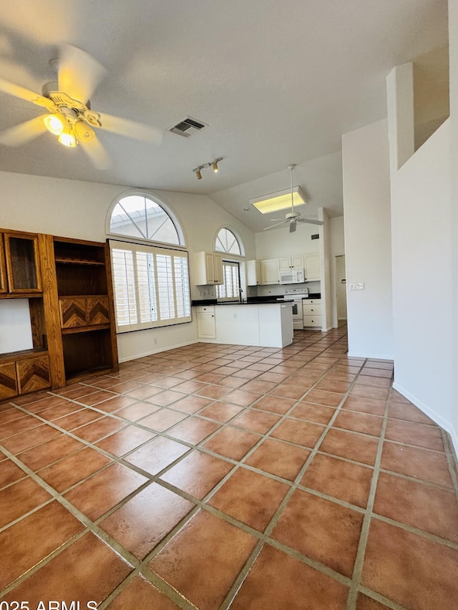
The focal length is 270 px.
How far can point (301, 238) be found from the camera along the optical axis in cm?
787

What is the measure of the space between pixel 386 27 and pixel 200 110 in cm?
188

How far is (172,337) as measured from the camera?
5843 millimetres

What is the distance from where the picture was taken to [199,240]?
21.5 feet

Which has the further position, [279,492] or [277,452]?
[277,452]

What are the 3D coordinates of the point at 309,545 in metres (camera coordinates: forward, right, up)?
(1.14, 0.35, -1.05)

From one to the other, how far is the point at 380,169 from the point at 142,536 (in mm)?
4821

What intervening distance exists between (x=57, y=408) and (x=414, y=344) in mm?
3653

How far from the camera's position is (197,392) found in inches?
120

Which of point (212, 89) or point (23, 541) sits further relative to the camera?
point (212, 89)

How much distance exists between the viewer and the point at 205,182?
18.4ft

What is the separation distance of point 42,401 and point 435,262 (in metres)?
4.17

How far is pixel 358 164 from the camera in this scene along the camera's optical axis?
4044mm

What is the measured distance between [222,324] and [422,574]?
5.11 meters

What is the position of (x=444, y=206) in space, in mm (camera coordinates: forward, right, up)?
(1952, 1598, 728)

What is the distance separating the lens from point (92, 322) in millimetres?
3924

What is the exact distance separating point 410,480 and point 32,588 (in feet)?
6.14

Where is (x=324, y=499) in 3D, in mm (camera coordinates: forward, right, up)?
(1387, 510, -1036)

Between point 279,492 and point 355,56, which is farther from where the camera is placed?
point 355,56

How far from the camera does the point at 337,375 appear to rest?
3.33m

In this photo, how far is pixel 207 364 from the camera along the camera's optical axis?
432cm

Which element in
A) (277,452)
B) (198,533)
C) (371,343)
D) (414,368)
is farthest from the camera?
(371,343)

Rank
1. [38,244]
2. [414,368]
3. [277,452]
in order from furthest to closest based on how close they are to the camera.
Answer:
[38,244]
[414,368]
[277,452]
